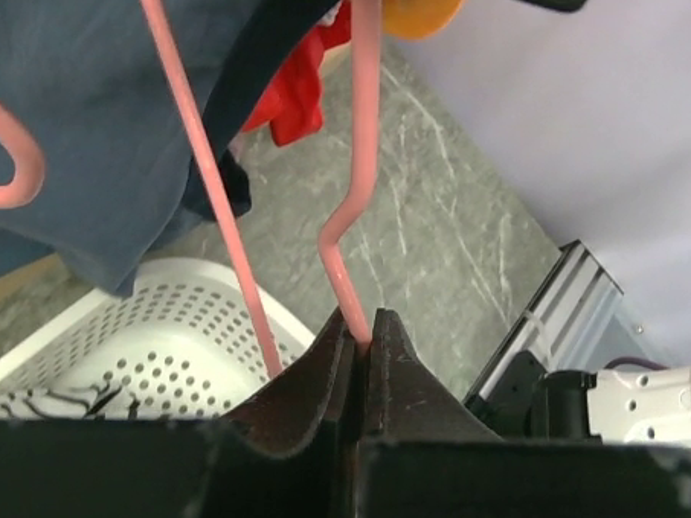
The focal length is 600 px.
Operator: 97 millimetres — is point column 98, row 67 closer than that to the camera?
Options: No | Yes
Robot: No
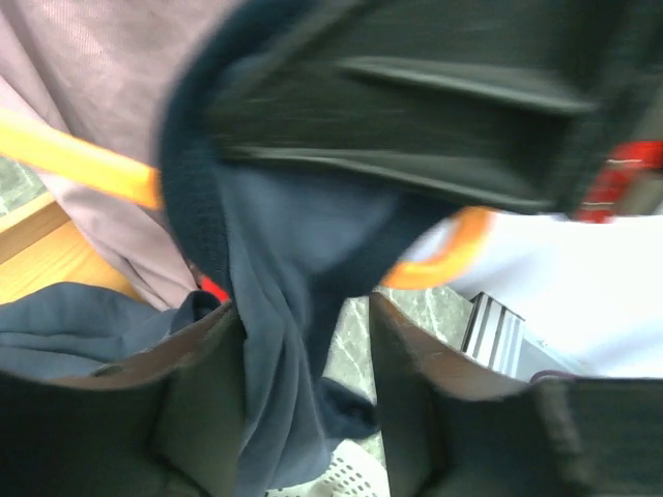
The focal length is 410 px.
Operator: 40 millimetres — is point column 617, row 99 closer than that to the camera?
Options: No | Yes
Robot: No
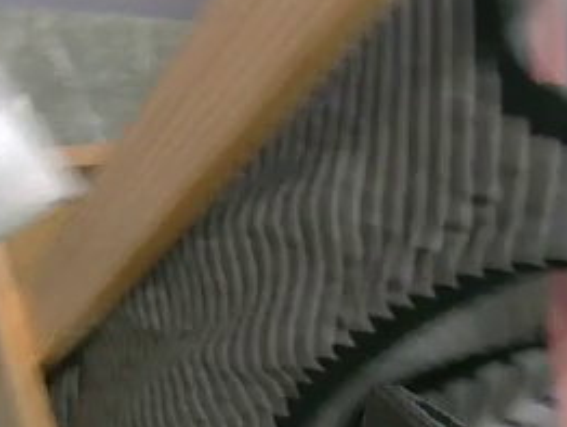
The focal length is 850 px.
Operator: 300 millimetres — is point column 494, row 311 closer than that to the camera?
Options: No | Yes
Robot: Yes
